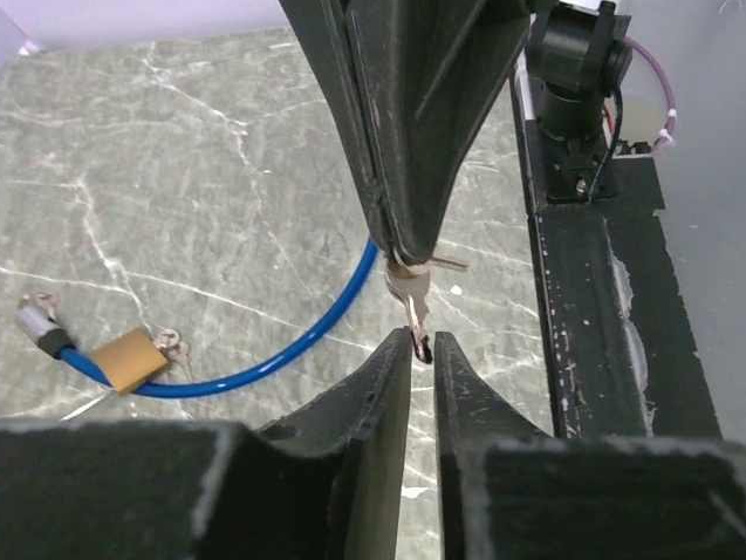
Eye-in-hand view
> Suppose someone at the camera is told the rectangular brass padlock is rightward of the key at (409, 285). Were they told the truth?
No.
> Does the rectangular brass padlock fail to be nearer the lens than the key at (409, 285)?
Yes.
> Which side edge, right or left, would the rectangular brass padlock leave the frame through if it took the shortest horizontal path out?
Left.
